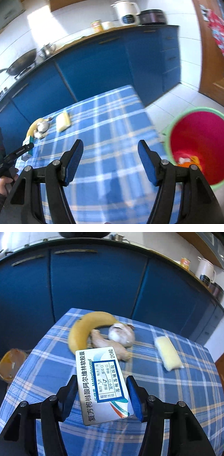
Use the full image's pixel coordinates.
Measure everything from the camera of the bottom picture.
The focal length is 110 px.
The photo places the blue-and-white plaid cloth seen at (40, 373) at a depth of 14 centimetres.
Measured from the camera, the pale yellow rectangular sponge seen at (168, 355) is 20 centimetres away.
The estimated depth of the surface at (177, 306) from the camera is 53 centimetres.
The nearer to the camera, of the curved yellow banana seen at (82, 330) and the surface at (62, 389), is the surface at (62, 389).
Relative to the surface at (161, 389), the surface at (173, 304) is further back by 35 centimetres.
